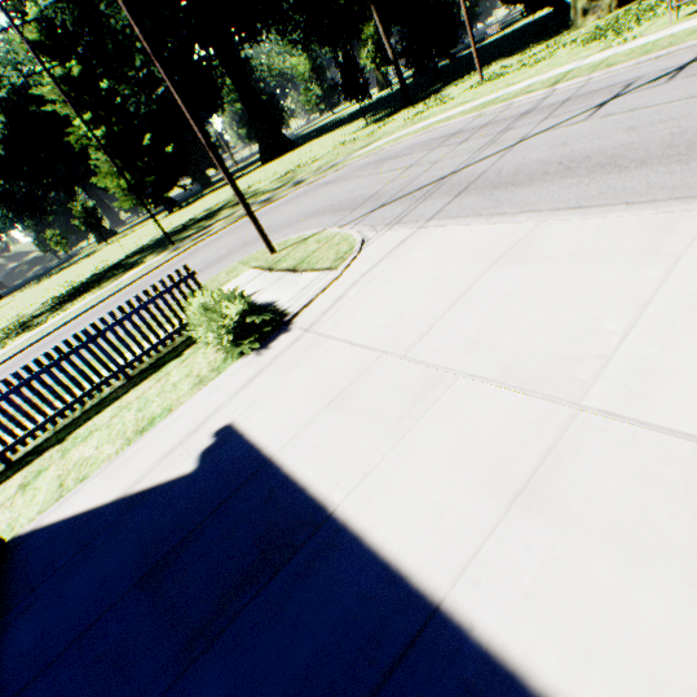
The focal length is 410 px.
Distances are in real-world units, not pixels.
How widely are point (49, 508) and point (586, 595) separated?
6.69 m

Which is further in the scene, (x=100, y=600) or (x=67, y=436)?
(x=67, y=436)

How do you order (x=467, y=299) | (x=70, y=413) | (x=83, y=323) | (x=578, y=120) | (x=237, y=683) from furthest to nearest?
(x=83, y=323) > (x=578, y=120) > (x=70, y=413) > (x=467, y=299) > (x=237, y=683)

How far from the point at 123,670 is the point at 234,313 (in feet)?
16.8

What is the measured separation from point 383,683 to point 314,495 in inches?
65.4

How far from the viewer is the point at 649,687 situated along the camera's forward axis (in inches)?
71.9

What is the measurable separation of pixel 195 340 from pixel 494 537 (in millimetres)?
7746

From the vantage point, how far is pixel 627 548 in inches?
91.1

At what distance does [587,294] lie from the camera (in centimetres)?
426

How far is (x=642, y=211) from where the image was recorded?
512 centimetres

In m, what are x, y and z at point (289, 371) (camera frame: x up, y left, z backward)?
(-0.34, 0.84, -6.01)

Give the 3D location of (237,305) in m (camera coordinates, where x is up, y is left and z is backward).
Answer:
(0.75, 1.95, -7.47)

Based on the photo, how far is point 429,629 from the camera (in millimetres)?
2470

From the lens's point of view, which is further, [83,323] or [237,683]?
[83,323]

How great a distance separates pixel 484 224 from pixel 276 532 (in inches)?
231

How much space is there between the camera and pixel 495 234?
651cm

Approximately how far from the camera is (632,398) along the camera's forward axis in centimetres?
308

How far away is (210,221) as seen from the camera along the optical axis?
2675cm

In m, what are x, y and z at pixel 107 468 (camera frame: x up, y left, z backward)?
(-1.74, 3.46, -6.12)

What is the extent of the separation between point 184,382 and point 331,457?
14.3ft

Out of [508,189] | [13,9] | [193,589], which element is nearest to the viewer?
[193,589]

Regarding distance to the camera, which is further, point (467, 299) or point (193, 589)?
point (467, 299)

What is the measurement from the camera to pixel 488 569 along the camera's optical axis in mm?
2587
